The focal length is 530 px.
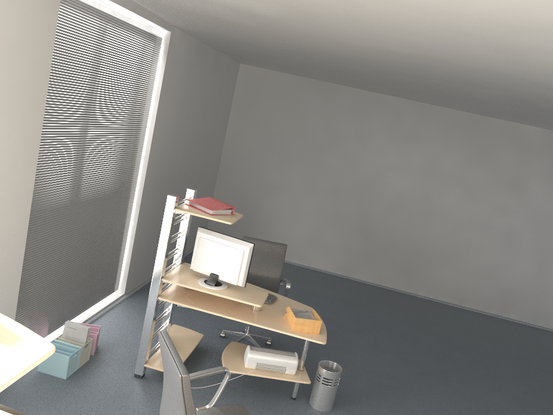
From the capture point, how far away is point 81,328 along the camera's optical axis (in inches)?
173

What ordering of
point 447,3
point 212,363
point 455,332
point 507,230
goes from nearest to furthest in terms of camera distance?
1. point 447,3
2. point 212,363
3. point 455,332
4. point 507,230

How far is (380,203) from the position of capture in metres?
8.42

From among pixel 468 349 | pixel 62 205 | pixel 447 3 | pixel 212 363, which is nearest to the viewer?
pixel 447 3

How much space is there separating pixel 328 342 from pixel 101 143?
3.25 m

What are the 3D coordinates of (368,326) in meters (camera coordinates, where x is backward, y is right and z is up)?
(-6.72, 1.17, -1.51)

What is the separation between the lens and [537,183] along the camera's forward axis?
8.00m

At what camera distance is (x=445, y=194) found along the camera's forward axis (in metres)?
8.23

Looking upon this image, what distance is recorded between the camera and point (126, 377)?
14.4 ft

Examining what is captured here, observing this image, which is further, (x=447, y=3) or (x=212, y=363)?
(x=212, y=363)

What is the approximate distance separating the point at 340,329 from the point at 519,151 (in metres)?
4.04

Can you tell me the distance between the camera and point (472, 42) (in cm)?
297

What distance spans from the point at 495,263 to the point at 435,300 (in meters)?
1.09

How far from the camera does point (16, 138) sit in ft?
11.2

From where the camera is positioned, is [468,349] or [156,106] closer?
[156,106]

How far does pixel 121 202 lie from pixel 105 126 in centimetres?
99

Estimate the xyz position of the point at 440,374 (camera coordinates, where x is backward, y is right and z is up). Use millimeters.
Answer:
(-5789, 1795, -1820)

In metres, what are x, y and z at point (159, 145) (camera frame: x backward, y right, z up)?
(-5.89, -1.30, 0.68)

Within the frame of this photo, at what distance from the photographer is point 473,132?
8045mm

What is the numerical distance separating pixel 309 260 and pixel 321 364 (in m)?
4.13

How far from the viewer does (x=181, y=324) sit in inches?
220

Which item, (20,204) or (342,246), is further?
(342,246)

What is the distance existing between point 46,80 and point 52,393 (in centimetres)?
227
